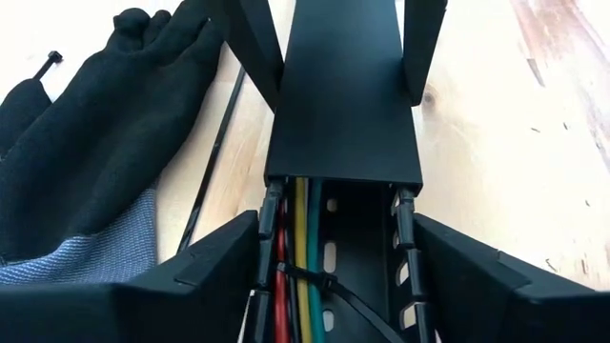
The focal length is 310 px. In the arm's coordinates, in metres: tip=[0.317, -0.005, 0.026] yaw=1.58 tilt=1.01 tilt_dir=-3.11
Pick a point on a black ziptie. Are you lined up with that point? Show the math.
Black ziptie: pixel (319, 282)
Where the gripper would land if lowered straight down: (334, 250)
Error right in the image ~ -0.006 m
Error up in the image ~ -0.015 m
Image right, in the arm's axes = (cos(yaw), sin(yaw)) = (cos(1.58), sin(1.58)) = (-0.009, 1.000)
Image up, in the arm's axes = (-sin(yaw), cos(yaw)) = (-1.000, -0.009)
Move = error right * image right + error up * image up = -0.006 * (-0.009, 1.000) + (-0.015) * (-1.000, -0.009) = (0.015, -0.006) m
New position = tip + move = (0.317, -0.005) + (0.015, -0.006) = (0.332, -0.011) m
Length of the move = sqrt(0.015**2 + (-0.006)**2) = 0.016 m
Lined up (within 0.02 m)? 0.016 < 0.02, so yes
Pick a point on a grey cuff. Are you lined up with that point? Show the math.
Grey cuff: pixel (105, 250)
Where the gripper would land if lowered straight down: (334, 250)
Error right in the image ~ -0.097 m
Error up in the image ~ 0.002 m
Image right, in the arm's axes = (cos(yaw), sin(yaw)) = (cos(1.58), sin(1.58)) = (-0.009, 1.000)
Image up, in the arm's axes = (-sin(yaw), cos(yaw)) = (-1.000, -0.009)
Move = error right * image right + error up * image up = -0.097 * (-0.009, 1.000) + 0.002 * (-1.000, -0.009) = (-0.001, -0.097) m
New position = tip + move = (0.317, -0.005) + (-0.001, -0.097) = (0.316, -0.102) m
Length of the move = sqrt((-0.001)**2 + (-0.097)**2) = 0.097 m
Lined up (within 0.02 m)? 0.097 >= 0.02, so no
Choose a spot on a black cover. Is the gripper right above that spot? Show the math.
Black cover: pixel (343, 95)
Where the gripper would land if lowered straight down: (334, 250)
Error right in the image ~ 0.004 m
Error up in the image ~ 0.043 m
Image right, in the arm's axes = (cos(yaw), sin(yaw)) = (cos(1.58), sin(1.58)) = (-0.009, 1.000)
Image up, in the arm's axes = (-sin(yaw), cos(yaw)) = (-1.000, -0.009)
Move = error right * image right + error up * image up = 0.004 * (-0.009, 1.000) + 0.043 * (-1.000, -0.009) = (-0.043, 0.004) m
New position = tip + move = (0.317, -0.005) + (-0.043, 0.004) = (0.274, -0.001) m
Length of the move = sqrt((-0.043)**2 + 0.004**2) = 0.043 m
Lined up (within 0.02 m)? 0.043 >= 0.02, so no
